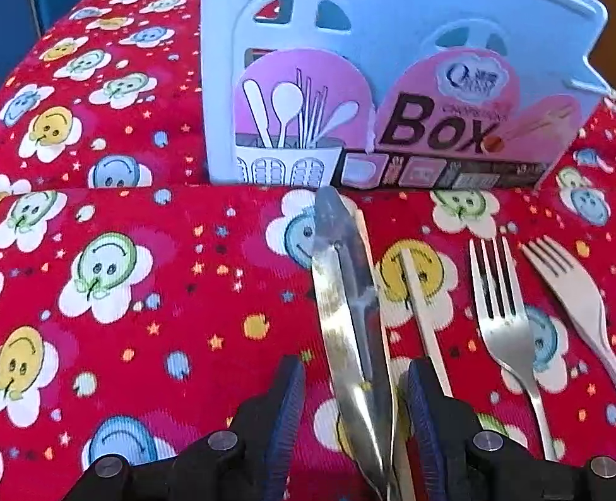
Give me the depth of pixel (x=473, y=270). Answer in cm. About 15 centimetres from the camera.
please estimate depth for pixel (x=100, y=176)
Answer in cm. It's about 18 centimetres away.
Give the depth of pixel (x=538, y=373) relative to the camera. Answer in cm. 13 centimetres, roughly.
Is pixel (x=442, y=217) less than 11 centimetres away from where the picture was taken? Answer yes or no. no
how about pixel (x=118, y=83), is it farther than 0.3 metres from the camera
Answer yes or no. no
